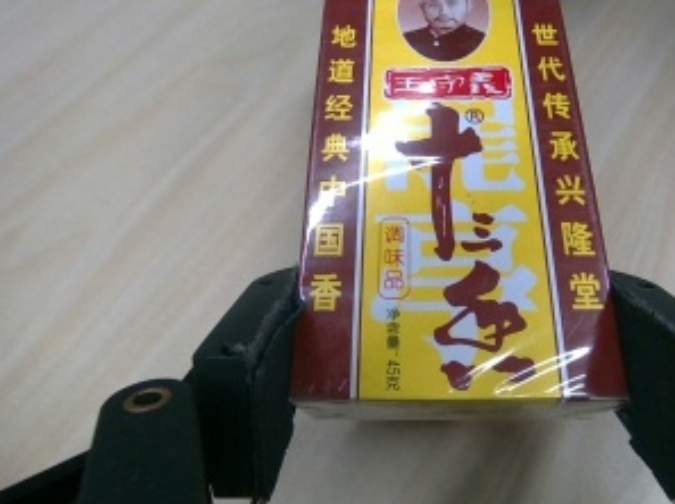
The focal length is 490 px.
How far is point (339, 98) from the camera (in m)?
0.095
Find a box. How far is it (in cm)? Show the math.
Pixel: (455, 328)
Edge pixels: (307, 208), (596, 208)
Size in pixels = 596 − 307 = 289 px
Real size ≈ 5.1 cm
Distance = focal length × real size ÷ size in pixels = 490 × 5.1 ÷ 289 = 8.6 cm
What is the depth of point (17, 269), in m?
0.157
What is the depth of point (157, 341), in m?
0.142
